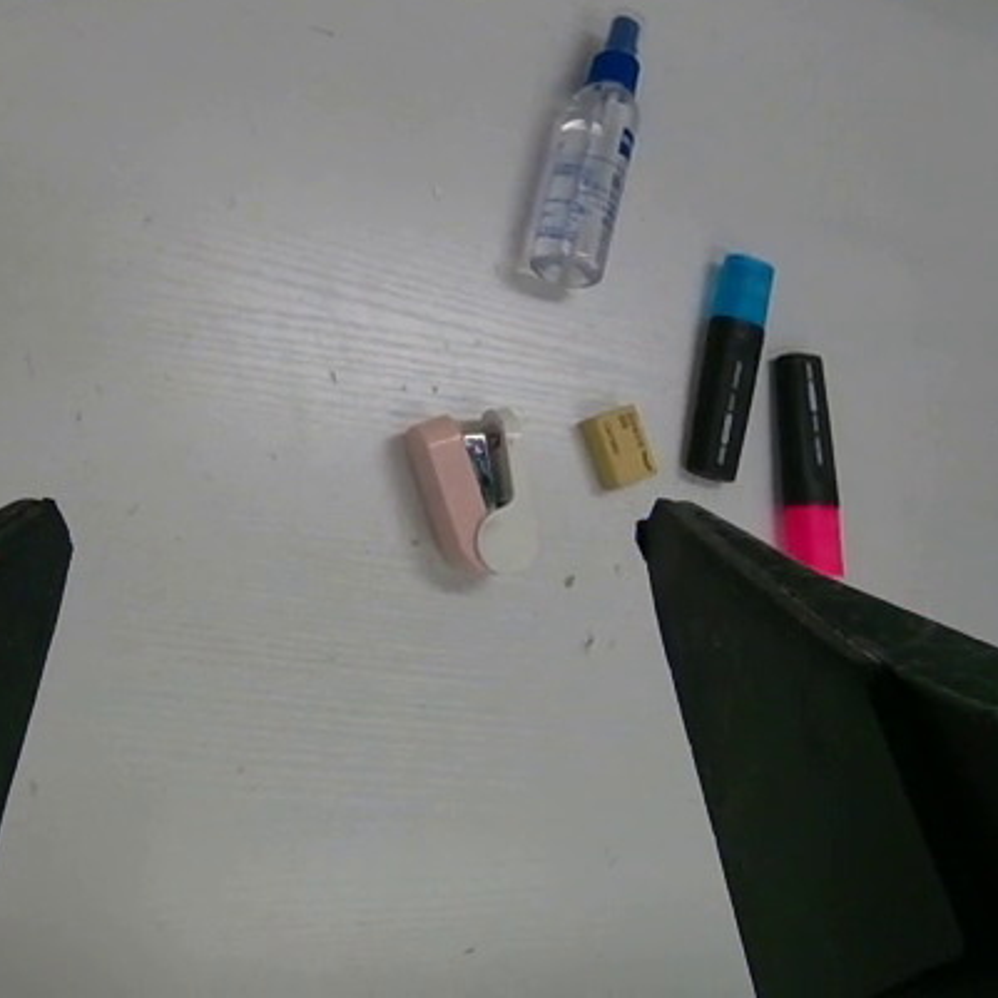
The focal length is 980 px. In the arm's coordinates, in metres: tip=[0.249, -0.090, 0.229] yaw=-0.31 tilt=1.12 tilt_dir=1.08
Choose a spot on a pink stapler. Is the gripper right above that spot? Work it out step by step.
Pink stapler: pixel (466, 461)
Where the gripper would land: (174, 576)
Gap right in the picture ≈ 0.105 m
Gap up in the picture ≈ 0.042 m
Picture right, in the arm's axes = (cos(yaw), sin(yaw)) = (cos(-0.31), sin(-0.31)) = (0.952, -0.305)
Picture up, in the arm's axes = (-sin(yaw), cos(yaw)) = (0.305, 0.952)
Move = gap right × picture right + gap up × picture up = 0.105 × (0.952, -0.305) + 0.042 × (0.305, 0.952) = (0.113, 0.008) m
Goal = tip + move = (0.249, -0.090) + (0.113, 0.008) = (0.362, -0.082) m
Length of the move = √(0.113² + 0.008²) = 0.113 m
Lined up (within 0.02 m)? 0.113 ≥ 0.02, so no
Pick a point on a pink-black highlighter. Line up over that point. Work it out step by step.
Pink-black highlighter: pixel (802, 436)
Where the gripper would land: (174, 576)
Gap right in the picture ≈ 0.280 m
Gap up in the picture ≈ 0.063 m
Picture right, in the arm's axes = (cos(yaw), sin(yaw)) = (cos(-0.31), sin(-0.31)) = (0.952, -0.305)
Picture up, in the arm's axes = (-sin(yaw), cos(yaw)) = (0.305, 0.952)
Move = gap right × picture right + gap up × picture up = 0.280 × (0.952, -0.305) + 0.063 × (0.305, 0.952) = (0.286, -0.025) m
Goal = tip + move = (0.249, -0.090) + (0.286, -0.025) = (0.535, -0.115) m
Length of the move = √(0.286² + (-0.025)²) = 0.287 m
Lined up before the move (within 0.02 m)? 0.287 ≥ 0.02, so no
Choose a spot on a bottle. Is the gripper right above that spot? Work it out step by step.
Bottle: pixel (593, 145)
Where the gripper would land: (174, 576)
Gap right in the picture ≈ 0.164 m
Gap up in the picture ≈ 0.180 m
Picture right, in the arm's axes = (cos(yaw), sin(yaw)) = (cos(-0.31), sin(-0.31)) = (0.952, -0.305)
Picture up, in the arm's axes = (-sin(yaw), cos(yaw)) = (0.305, 0.952)
Move = gap right × picture right + gap up × picture up = 0.164 × (0.952, -0.305) + 0.180 × (0.305, 0.952) = (0.211, 0.121) m
Goal = tip + move = (0.249, -0.090) + (0.211, 0.121) = (0.460, 0.031) m
Length of the move = √(0.211² + 0.121²) = 0.243 m
Lined up (within 0.02 m)? 0.243 ≥ 0.02, so no
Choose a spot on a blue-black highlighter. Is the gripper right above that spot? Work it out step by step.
Blue-black highlighter: pixel (737, 324)
Where the gripper would land: (174, 576)
Gap right in the picture ≈ 0.245 m
Gap up in the picture ≈ 0.112 m
Picture right, in the arm's axes = (cos(yaw), sin(yaw)) = (cos(-0.31), sin(-0.31)) = (0.952, -0.305)
Picture up, in the arm's axes = (-sin(yaw), cos(yaw)) = (0.305, 0.952)
Move = gap right × picture right + gap up × picture up = 0.245 × (0.952, -0.305) + 0.112 × (0.305, 0.952) = (0.267, 0.032) m
Goal = tip + move = (0.249, -0.090) + (0.267, 0.032) = (0.516, -0.058) m
Length of the move = √(0.267² + 0.032²) = 0.269 m
Lined up (within 0.02 m)? 0.269 ≥ 0.02, so no
